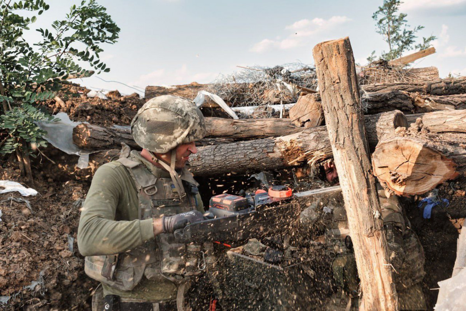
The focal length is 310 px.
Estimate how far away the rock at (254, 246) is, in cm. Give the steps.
Endpoints: (243, 247), (266, 247)
Real span ~ 29.2 cm
Apparent span = 266 - 243 = 23 px
Distance = focal length * real span / apparent span = 310 * 29.2 / 23 = 393.6 cm
